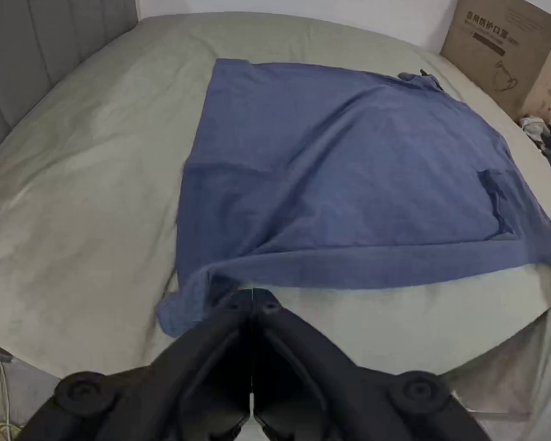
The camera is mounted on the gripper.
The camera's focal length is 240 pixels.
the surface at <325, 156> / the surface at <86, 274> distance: 28 cm
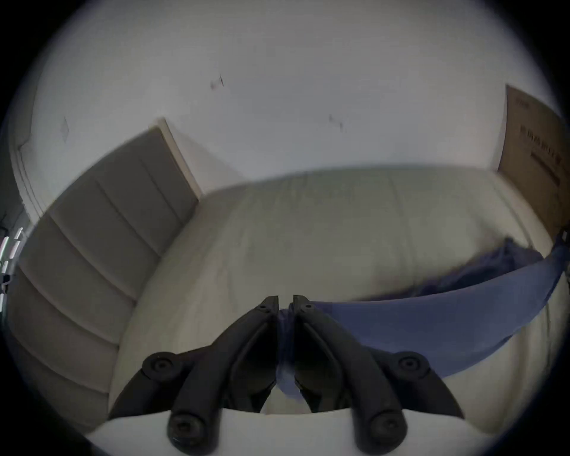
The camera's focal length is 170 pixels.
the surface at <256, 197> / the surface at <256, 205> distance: 4 cm
